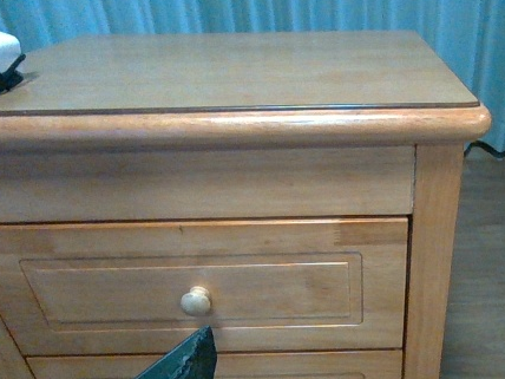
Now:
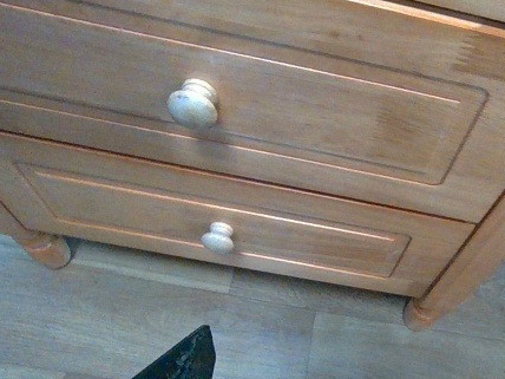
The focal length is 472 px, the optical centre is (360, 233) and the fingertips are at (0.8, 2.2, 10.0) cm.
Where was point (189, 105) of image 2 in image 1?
[193, 299]
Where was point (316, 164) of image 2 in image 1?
[279, 328]
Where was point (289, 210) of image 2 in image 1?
[270, 373]
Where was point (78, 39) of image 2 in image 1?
[128, 279]
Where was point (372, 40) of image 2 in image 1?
[287, 240]
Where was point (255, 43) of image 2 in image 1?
[226, 257]
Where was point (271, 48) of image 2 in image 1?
[236, 258]
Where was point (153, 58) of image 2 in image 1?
[171, 279]
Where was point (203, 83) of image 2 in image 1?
[200, 287]
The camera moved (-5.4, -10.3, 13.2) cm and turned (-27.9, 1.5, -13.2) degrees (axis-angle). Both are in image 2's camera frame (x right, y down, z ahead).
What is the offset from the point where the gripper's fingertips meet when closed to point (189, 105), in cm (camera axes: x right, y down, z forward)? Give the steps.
Same point in image 1: (193, 299)
Lens distortion: small
Corrected for the turn = (193, 299) rotated by (27.9, -1.5, 13.2) degrees = (182, 17)
Disparity in y = 17 − 105 = -88 px
Pixels from centre = 17 − 233 = -216 px
Depth = (focal length × move down − pixels from centre × move ahead) / disparity = (472 × (-10.3) − (-216) × 13.2) / (-88) = (-4861.6 − (-2851.2)) / (-88) = -2010.4 / (-88) = 22.8 cm
Right of the camera = (x − centre x) × depth / focal length = (189 − 360) × 22.8 / 472 = -8.3 cm
Down from the camera = (y − centre y) × depth / focal length = (105 − 233) × 22.8 / 472 = -6.2 cm
Offset = (right, down, depth) − fingertips = (-8.3, -6.2, 22.8) − (0.8, 2.2, 10.0) = (-9.1, -8.4, 12.8) cm
Is that point where the fingertips would close? no
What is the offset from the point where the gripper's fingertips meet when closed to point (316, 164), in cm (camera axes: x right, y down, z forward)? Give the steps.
Same point in image 1: (279, 328)
Lens distortion: small
Corrected for the turn = (279, 328) rotated by (27.9, -1.5, 13.2) degrees = (270, 71)
Disparity in y = 71 − 164 = -93 px
Pixels from centre = 71 − 233 = -162 px
Depth = (focal length × move down − pixels from centre × move ahead) / disparity = (472 × (-10.3) − (-162) × 13.2) / (-93) = (-4861.6 − (-2138.4)) / (-93) = -2723.2 / (-93) = 29.3 cm
Right of the camera = (x − centre x) × depth / focal length = (316 − 360) × 29.3 / 472 = -2.7 cm
Down from the camera = (y − centre y) × depth / focal length = (164 − 233) × 29.3 / 472 = -4.3 cm
Offset = (right, down, depth) − fingertips = (-2.7, -4.3, 29.3) − (0.8, 2.2, 10.0) = (-3.5, -6.5, 19.3) cm
Is that point where the fingertips would close? no
